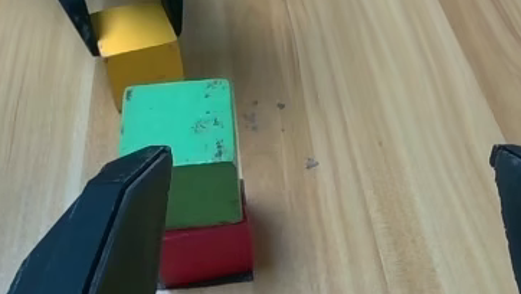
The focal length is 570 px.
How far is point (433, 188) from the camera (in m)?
0.278
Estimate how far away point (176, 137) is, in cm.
20.2
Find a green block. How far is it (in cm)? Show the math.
Position in the image: (186, 116)
Opposite edges: (173, 83), (184, 227)
Size in pixels = sqrt((184 - 173)**2 + (227 - 83)**2) = 144 px
True size ~ 5.5 cm
Depth = focal length * true size / size in pixels = 570 * 5.5 / 144 = 21.8 cm
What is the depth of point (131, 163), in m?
0.111
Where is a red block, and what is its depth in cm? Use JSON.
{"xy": [212, 252], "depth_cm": 23.3}
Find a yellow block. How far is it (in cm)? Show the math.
Position in the image: (138, 42)
Opposite edges: (104, 61), (175, 40)
Size in pixels = sqrt((175 - 104)**2 + (61 - 40)**2) = 74 px
True size ~ 3.9 cm
Depth = focal length * true size / size in pixels = 570 * 3.9 / 74 = 30.0 cm
